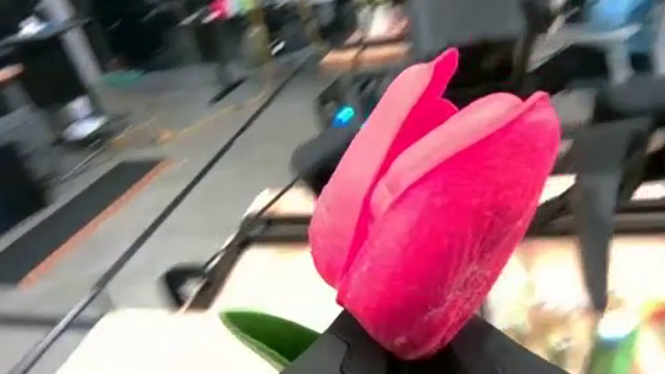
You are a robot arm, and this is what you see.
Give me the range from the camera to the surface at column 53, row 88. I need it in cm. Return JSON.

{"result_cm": 391.5}

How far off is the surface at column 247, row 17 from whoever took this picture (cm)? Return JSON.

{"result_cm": 426.9}

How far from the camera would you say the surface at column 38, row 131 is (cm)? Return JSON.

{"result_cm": 347.4}

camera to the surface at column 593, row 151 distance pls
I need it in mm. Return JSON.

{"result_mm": 188}

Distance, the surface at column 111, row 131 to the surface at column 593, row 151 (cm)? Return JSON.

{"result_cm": 447.9}

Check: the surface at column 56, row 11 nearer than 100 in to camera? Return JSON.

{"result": false}

